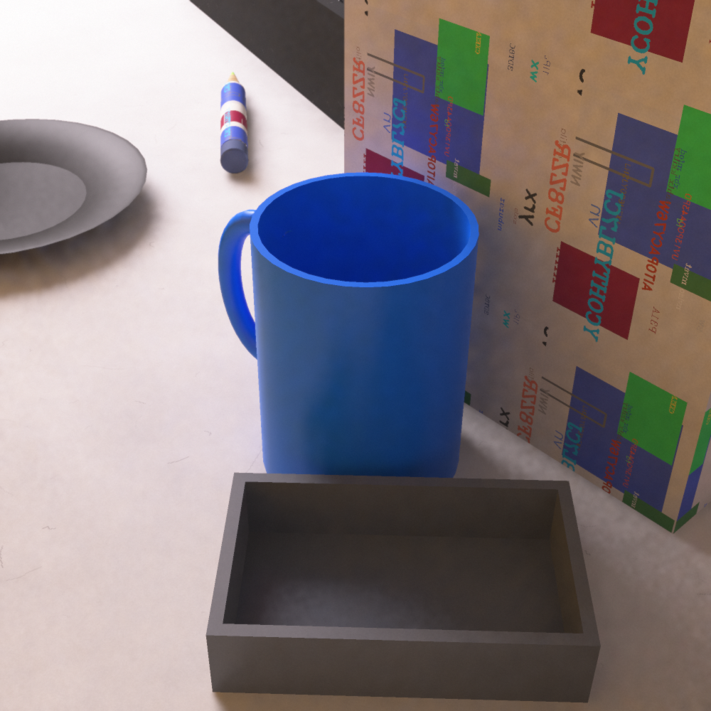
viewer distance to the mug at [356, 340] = 37.3 cm.
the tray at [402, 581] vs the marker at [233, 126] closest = The tray.
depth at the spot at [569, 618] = 37.0 cm.
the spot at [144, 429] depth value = 46.9 cm.
